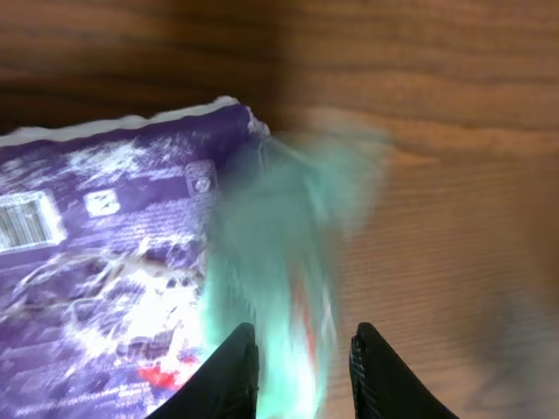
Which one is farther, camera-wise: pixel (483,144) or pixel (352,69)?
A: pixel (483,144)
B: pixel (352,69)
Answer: A
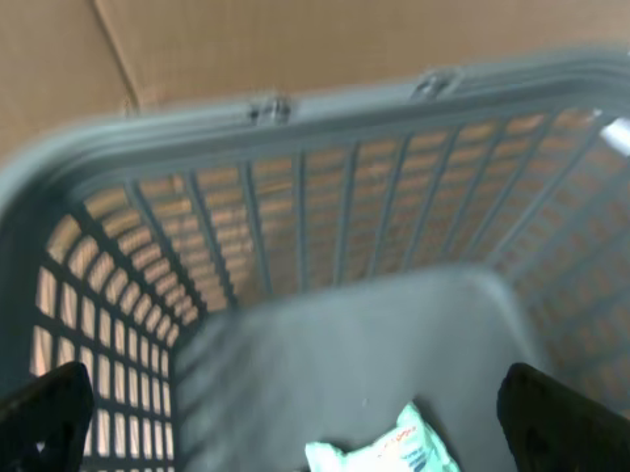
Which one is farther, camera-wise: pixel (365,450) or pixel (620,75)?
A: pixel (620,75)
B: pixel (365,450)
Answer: B
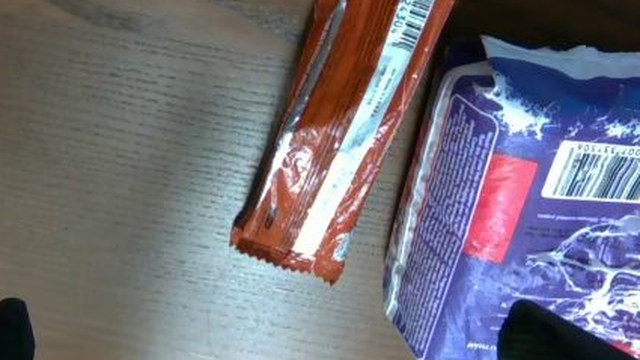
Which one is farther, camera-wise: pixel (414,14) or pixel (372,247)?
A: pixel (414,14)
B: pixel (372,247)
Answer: B
